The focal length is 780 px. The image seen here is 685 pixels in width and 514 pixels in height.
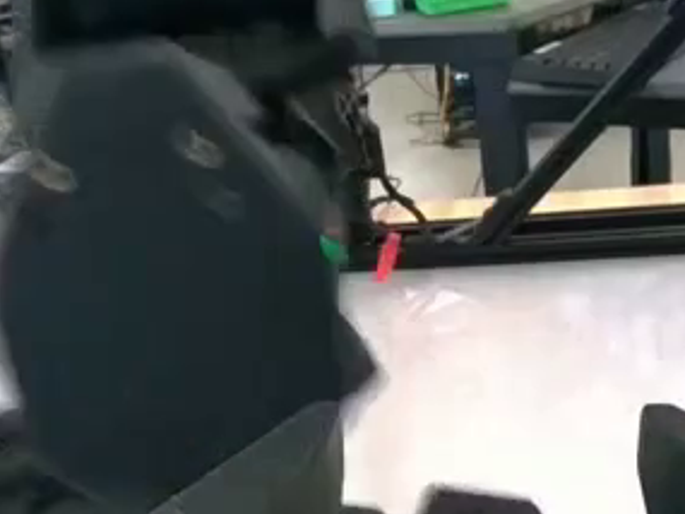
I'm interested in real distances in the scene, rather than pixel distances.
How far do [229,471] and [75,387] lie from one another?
70mm

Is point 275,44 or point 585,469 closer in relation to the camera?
point 275,44

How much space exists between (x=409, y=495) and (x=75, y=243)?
0.325m

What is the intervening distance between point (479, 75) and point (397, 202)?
412 mm

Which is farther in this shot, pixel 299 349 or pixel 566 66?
pixel 566 66

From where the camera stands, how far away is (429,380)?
1.730 ft

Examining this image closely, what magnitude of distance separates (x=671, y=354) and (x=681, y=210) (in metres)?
0.200

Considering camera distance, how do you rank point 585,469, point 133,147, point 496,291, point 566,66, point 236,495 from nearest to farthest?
point 236,495 → point 133,147 → point 585,469 → point 496,291 → point 566,66

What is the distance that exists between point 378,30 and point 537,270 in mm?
628

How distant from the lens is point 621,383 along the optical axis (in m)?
0.480

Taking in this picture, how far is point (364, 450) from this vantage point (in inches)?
18.53

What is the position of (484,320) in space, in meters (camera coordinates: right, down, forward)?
(0.109, 0.049, 0.587)

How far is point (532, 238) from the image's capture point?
67.0 centimetres

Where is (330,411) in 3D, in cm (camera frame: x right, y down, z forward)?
(-0.1, 2.0, 10.2)

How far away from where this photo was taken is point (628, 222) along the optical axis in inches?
26.13

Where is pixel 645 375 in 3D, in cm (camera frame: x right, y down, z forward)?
(19.6, 7.7, 48.3)

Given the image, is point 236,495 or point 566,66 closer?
point 236,495

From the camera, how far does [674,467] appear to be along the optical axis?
8.9 cm

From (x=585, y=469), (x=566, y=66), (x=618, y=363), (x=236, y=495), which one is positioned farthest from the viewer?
(x=566, y=66)

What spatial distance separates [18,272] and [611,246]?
0.575m

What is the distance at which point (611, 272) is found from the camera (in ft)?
2.045

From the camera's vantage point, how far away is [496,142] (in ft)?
3.706

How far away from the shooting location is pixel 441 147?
12.231ft
